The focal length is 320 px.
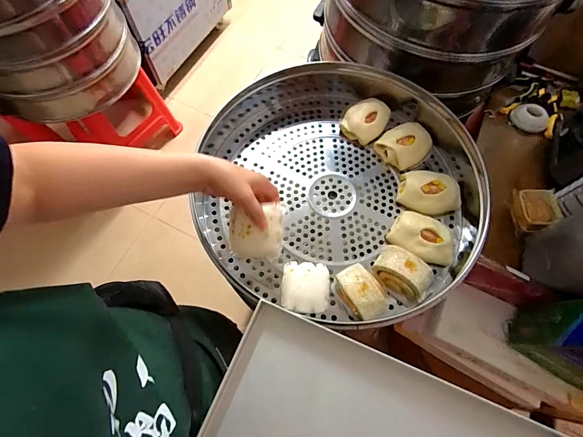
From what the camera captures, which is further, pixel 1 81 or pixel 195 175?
pixel 1 81

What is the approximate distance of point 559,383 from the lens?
72.2cm

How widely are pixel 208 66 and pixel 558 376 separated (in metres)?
1.970

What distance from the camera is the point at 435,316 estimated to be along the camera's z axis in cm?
78.1

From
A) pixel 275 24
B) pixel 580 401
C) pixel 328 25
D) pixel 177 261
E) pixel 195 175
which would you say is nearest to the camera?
pixel 195 175

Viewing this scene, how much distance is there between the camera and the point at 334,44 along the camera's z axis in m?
0.928

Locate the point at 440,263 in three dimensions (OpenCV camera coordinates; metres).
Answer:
(0.269, 0.081, 0.579)

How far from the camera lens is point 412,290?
54.3 centimetres

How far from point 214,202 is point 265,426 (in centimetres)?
39.6

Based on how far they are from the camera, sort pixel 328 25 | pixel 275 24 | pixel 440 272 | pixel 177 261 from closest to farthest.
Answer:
pixel 440 272 < pixel 328 25 < pixel 177 261 < pixel 275 24

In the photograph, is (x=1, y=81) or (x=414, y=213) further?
(x=1, y=81)

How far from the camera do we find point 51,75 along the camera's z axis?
95.6cm

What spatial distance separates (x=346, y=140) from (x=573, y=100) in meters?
0.742

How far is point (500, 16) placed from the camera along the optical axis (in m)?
0.608

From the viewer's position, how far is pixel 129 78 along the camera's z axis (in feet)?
3.694

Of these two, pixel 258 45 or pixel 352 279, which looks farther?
pixel 258 45

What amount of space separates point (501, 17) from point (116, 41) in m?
1.068

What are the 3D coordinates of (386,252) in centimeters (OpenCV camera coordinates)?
(16.6, 6.0, 56.2)

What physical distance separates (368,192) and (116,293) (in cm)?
47.6

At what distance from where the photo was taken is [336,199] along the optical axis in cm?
64.4

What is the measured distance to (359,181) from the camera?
662 mm

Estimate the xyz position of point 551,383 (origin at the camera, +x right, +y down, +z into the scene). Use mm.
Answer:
(583, 371, 722)

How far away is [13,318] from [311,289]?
0.395 m
